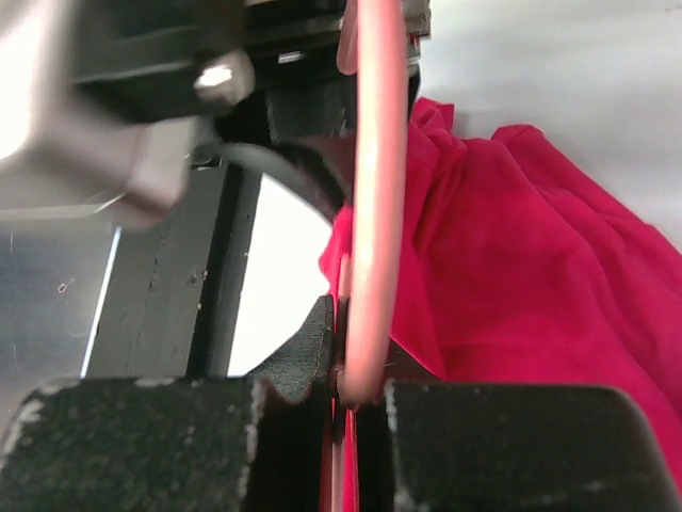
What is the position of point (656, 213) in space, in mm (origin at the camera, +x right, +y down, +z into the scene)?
(188, -27, 248)

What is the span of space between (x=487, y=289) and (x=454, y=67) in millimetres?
182

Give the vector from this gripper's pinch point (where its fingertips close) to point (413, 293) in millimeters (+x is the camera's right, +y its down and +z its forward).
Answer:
(43, 5, 107)

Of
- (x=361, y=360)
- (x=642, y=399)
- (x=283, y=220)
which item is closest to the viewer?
(x=361, y=360)

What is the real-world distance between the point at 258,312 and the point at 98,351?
18.0cm

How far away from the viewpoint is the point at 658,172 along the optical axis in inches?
9.99

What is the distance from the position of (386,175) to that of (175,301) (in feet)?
1.167

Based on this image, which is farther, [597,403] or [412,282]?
[412,282]

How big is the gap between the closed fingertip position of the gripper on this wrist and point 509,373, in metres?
0.149

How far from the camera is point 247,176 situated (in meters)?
0.396

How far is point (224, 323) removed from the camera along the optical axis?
35.9cm

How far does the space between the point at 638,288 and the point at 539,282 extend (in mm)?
51

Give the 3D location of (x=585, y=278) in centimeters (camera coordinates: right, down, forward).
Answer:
(13.4, 1.1, 23.2)

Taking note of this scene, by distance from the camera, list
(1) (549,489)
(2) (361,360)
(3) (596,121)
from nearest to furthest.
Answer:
(1) (549,489) → (2) (361,360) → (3) (596,121)

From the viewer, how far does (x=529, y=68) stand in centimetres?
30.3

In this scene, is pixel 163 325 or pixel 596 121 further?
pixel 163 325

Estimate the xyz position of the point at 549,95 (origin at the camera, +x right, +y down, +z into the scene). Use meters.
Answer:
(0.144, -0.115, 0.292)

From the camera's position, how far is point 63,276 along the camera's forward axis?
44.5 cm

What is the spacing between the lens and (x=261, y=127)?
130 millimetres

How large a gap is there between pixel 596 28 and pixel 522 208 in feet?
0.510

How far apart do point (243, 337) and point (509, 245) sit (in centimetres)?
21.7

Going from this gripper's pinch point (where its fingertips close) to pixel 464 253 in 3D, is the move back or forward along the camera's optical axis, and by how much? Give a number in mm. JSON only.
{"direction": "forward", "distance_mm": 123}

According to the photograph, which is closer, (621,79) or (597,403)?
(597,403)

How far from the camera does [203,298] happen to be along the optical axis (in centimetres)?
37.1

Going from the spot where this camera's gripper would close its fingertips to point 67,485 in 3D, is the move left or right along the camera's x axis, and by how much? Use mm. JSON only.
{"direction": "left", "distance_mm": 19}

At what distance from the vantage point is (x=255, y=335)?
0.338 meters

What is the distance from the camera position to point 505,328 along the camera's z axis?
0.830 feet
